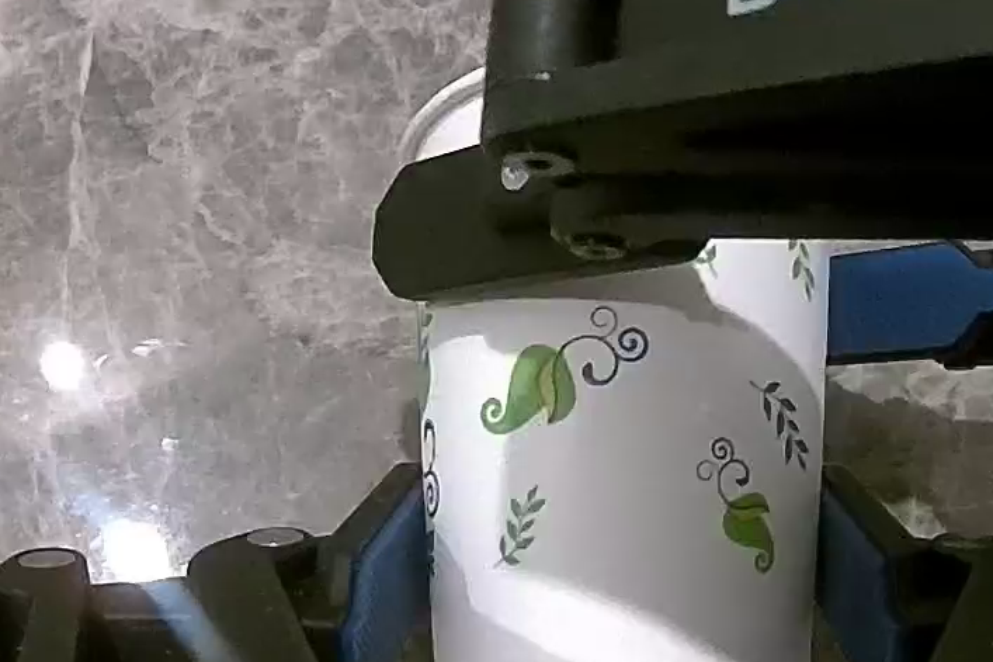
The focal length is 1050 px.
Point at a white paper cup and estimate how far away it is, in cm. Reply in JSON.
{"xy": [621, 433], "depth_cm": 12.2}
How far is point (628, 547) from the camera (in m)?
0.119
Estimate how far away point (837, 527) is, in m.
0.127
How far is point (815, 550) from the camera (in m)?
0.132
